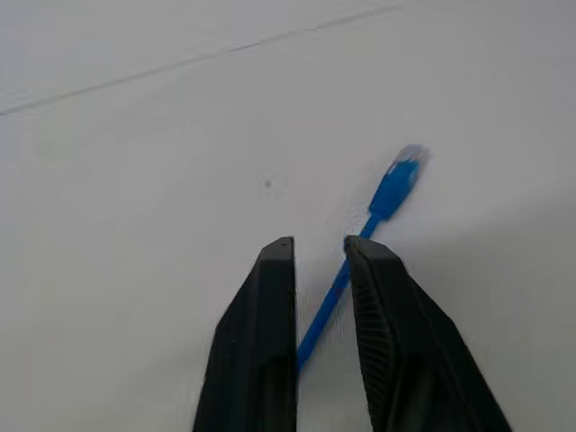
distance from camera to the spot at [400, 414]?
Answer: about 2.6 in
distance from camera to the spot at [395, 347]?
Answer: about 2.4 in
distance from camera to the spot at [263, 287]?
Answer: about 2.7 in
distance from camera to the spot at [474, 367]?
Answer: about 2.4 in
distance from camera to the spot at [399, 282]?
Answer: about 2.8 in
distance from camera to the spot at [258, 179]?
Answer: about 6.6 in
